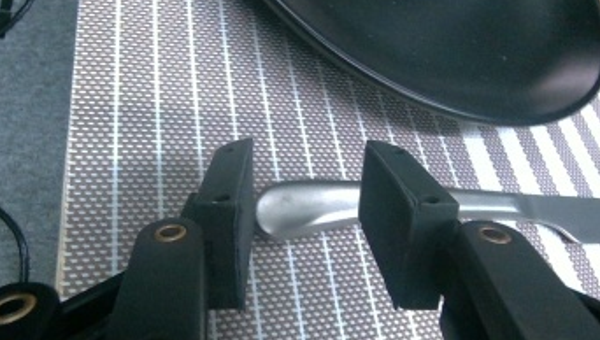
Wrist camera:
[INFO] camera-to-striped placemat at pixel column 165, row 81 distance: 5.0 inches
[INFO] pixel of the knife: column 314, row 205
